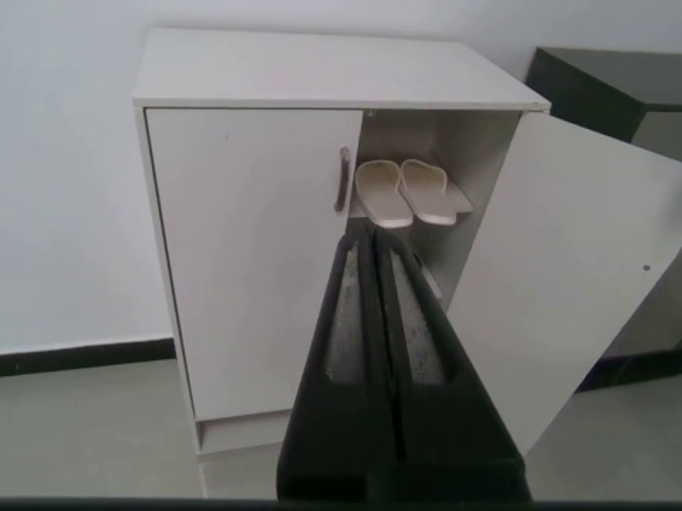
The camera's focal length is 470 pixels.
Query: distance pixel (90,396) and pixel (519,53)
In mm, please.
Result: ~1197 mm
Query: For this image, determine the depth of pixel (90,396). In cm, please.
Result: ~108 cm
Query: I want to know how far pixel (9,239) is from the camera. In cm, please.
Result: ~88 cm
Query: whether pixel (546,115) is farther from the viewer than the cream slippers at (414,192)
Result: no
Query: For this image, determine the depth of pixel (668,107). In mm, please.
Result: ~701 mm
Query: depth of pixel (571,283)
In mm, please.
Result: ~708 mm
